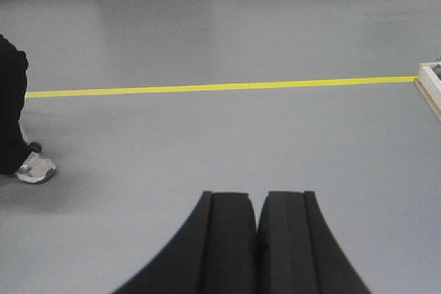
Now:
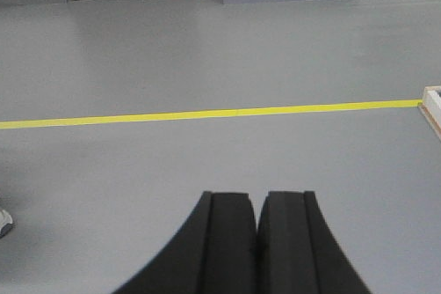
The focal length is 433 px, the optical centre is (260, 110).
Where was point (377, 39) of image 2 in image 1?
[380, 24]
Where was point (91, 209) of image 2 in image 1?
[122, 161]
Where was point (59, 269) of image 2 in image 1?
[97, 205]
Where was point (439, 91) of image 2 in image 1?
[433, 67]
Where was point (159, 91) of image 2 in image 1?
[178, 67]
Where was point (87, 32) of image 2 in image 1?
[111, 16]
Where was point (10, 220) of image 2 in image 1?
[53, 166]
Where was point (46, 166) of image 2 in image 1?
[81, 127]
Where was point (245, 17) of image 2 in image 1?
[257, 4]
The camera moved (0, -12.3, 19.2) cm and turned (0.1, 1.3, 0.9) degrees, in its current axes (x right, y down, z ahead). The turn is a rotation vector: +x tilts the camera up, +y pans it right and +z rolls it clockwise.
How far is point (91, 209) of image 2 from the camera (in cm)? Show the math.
Same point in image 1: (122, 161)
Lens distortion: small
Without the rotation = (122, 161) rotated by (-0.1, -1.3, -0.9) degrees = (112, 164)
Parallax in y = 164 - 209 = -45 px
Pixels from centre = 164 - 110 = 54 px
Depth = (focal length * move down - pixels from centre * move ahead) / parallax = (433 * (-12.3) - 54 * 19.2) / (-45) = (-5325.9 - 1036.8) / (-45) = -6362.7 / (-45) = 141.4 cm
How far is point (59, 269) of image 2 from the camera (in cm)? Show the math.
Same point in image 1: (97, 205)
Lens distortion: small
Without the rotation = (97, 205) rotated by (-0.1, -1.3, -0.9) degrees = (87, 209)
Parallax in y = 209 - 269 = -60 px
Pixels from centre = 209 - 110 = 99 px
Depth = (focal length * move down - pixels from centre * move ahead) / parallax = (433 * (-12.3) - 99 * 19.2) / (-60) = (-5325.9 - 1900.8) / (-60) = -7226.7 / (-60) = 120.4 cm
